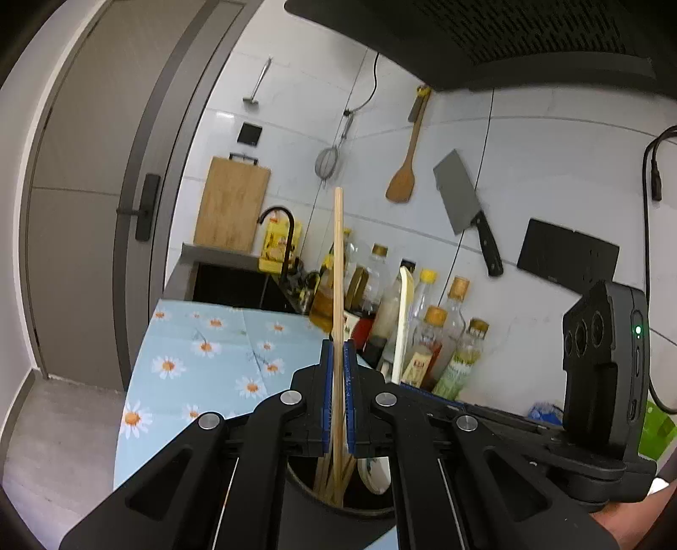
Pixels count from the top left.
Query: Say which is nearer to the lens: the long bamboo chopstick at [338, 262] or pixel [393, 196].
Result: the long bamboo chopstick at [338, 262]
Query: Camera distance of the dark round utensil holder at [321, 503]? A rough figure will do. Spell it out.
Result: nine centimetres
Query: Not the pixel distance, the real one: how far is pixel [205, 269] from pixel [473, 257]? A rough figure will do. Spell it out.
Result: ninety-one centimetres
